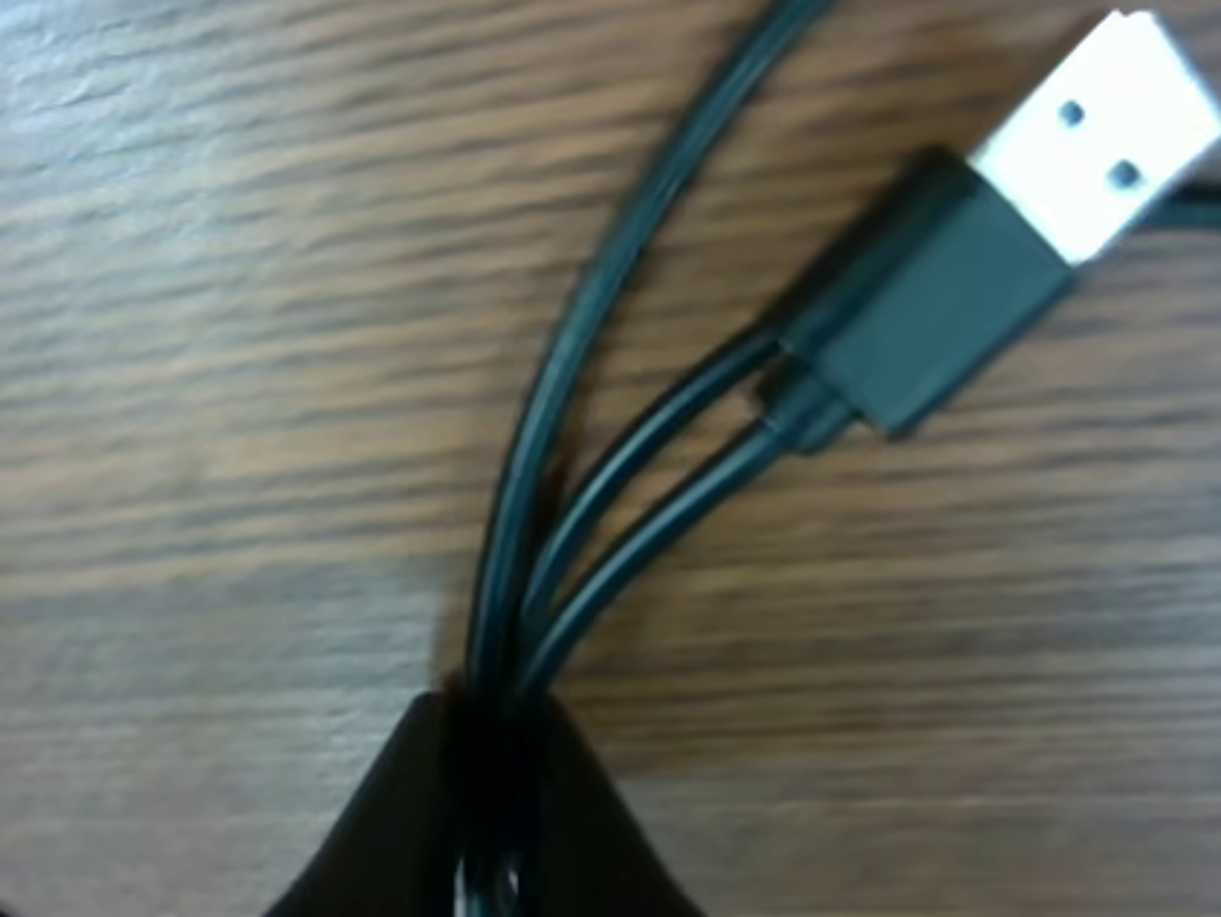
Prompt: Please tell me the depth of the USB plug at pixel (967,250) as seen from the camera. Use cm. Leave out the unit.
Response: 7.2

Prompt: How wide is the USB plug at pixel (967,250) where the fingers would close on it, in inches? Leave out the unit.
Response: 0.6

